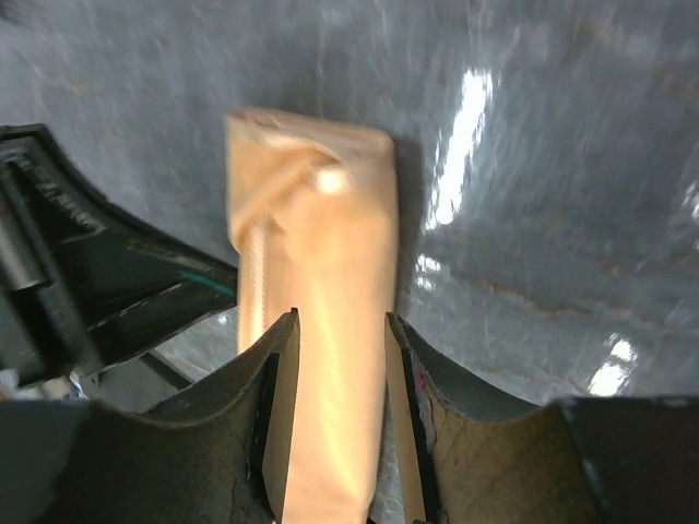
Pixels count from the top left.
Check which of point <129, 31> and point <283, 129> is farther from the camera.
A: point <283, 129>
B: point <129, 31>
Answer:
B: point <129, 31>
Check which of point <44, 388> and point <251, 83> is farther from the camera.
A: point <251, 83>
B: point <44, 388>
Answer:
A: point <251, 83>
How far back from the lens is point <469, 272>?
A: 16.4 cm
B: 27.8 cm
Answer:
A: 16.4 cm
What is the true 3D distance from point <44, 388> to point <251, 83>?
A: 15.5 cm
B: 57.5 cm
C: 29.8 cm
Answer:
A: 15.5 cm
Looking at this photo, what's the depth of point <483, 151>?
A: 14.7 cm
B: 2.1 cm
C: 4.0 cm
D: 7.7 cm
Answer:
A: 14.7 cm
